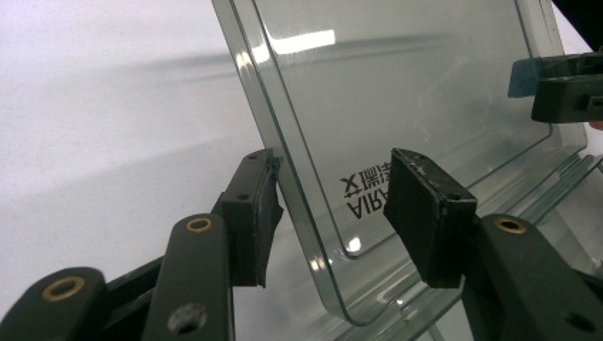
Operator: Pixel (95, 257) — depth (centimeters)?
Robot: 9.8 cm
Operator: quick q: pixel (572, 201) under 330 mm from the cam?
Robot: yep
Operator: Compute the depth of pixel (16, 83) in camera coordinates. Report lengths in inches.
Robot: 4.3 in
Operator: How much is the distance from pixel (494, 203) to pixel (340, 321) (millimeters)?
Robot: 123 mm
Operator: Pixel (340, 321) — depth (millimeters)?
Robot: 106 mm
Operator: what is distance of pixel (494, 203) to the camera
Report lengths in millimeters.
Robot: 175 mm
